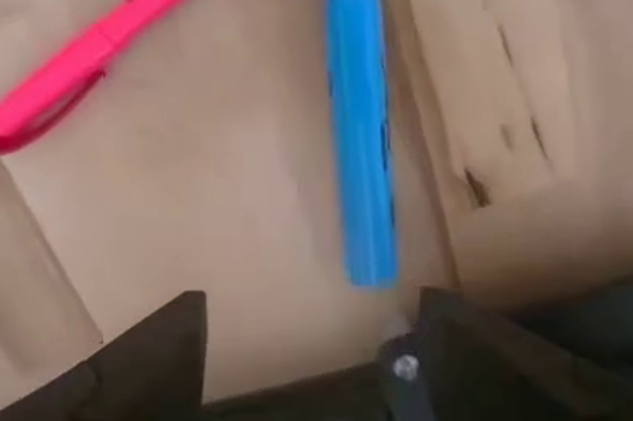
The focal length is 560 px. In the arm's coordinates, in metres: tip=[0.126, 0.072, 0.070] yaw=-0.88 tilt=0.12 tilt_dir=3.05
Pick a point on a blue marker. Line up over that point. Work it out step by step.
Blue marker: pixel (362, 95)
Where the gripper would land: (316, 161)
Gap right in the image ~ 0.012 m
Gap up in the image ~ 0.027 m
Image right, in the arm's axes = (cos(yaw), sin(yaw)) = (cos(-0.88), sin(-0.88)) = (0.637, -0.771)
Image up, in the arm's axes = (-sin(yaw), cos(yaw)) = (0.771, 0.637)
Move = gap right * image right + gap up * image up = 0.012 * (0.637, -0.771) + 0.027 * (0.771, 0.637) = (0.028, 0.008) m
Goal = tip + move = (0.126, 0.072) + (0.028, 0.008) = (0.154, 0.080) m
Length of the move = sqrt(0.028**2 + 0.008**2) = 0.029 m
Lined up already (within 0.02 m)? 0.029 >= 0.02, so no
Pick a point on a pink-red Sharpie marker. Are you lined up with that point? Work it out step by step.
Pink-red Sharpie marker: pixel (45, 98)
Where the gripper would land: (316, 161)
Gap right in the image ~ -0.087 m
Gap up in the image ~ 0.022 m
Image right, in the arm's axes = (cos(yaw), sin(yaw)) = (cos(-0.88), sin(-0.88)) = (0.637, -0.771)
Image up, in the arm's axes = (-sin(yaw), cos(yaw)) = (0.771, 0.637)
Move = gap right * image right + gap up * image up = -0.087 * (0.637, -0.771) + 0.022 * (0.771, 0.637) = (-0.038, 0.081) m
Goal = tip + move = (0.126, 0.072) + (-0.038, 0.081) = (0.088, 0.153) m
Length of the move = sqrt((-0.038)**2 + 0.081**2) = 0.089 m
Lined up (within 0.02 m)? 0.089 >= 0.02, so no
